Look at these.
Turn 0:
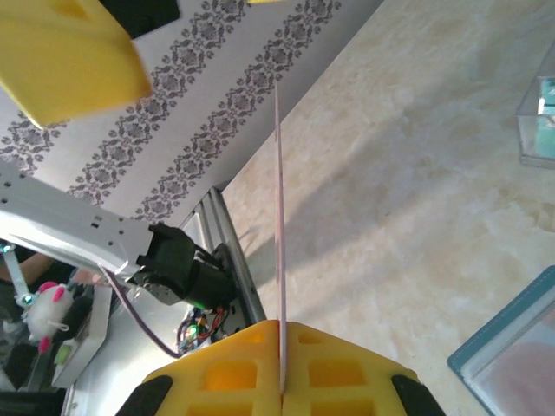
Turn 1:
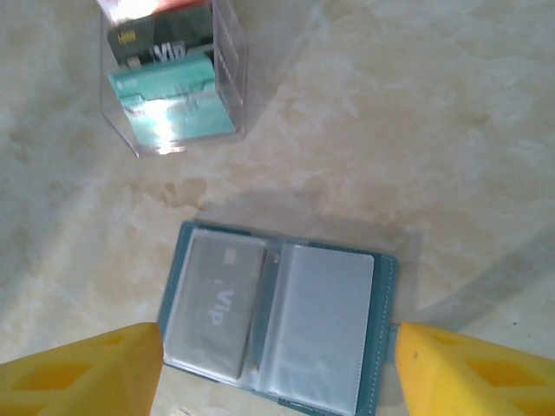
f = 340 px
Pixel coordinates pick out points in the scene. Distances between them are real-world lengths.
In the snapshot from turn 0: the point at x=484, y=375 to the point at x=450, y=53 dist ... 38 cm.
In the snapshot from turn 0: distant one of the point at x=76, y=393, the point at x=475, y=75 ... The point at x=76, y=393.
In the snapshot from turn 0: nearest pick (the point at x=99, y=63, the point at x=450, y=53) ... The point at x=99, y=63.
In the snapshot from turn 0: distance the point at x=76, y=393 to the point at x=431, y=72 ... 93 cm.
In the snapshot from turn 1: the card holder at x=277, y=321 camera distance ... 22 cm.
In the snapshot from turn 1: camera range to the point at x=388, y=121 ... 24 cm.
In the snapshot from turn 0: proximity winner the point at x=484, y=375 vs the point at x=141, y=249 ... The point at x=484, y=375.
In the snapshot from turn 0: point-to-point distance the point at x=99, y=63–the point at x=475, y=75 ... 42 cm.
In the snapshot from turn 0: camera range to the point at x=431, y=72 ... 44 cm.
